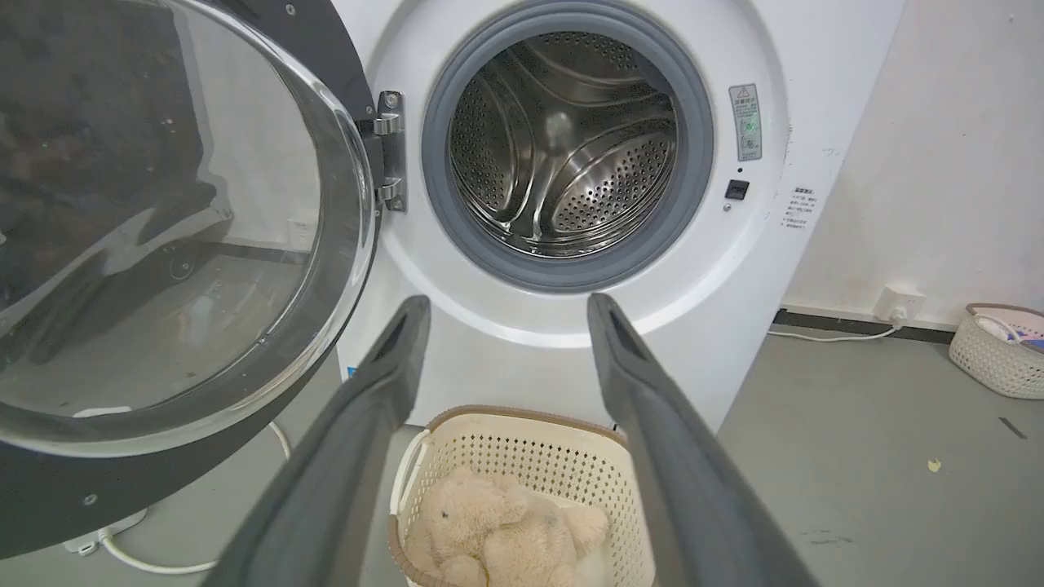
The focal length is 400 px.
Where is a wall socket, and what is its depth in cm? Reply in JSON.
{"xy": [900, 296], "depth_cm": 101.7}
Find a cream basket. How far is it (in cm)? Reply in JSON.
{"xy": [567, 457], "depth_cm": 57.9}
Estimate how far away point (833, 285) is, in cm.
105.1
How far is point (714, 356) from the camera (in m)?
0.549
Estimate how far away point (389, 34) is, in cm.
41.6
